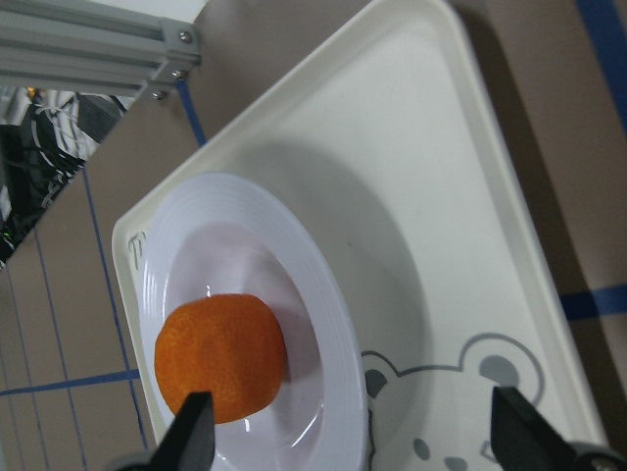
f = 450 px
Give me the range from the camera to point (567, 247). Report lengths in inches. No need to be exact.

6 in

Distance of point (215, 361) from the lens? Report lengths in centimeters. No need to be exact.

24 cm

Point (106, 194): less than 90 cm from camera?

yes

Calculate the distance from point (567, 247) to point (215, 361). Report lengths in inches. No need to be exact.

7 in

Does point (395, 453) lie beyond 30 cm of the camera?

no

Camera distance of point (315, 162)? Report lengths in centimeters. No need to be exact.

25 cm

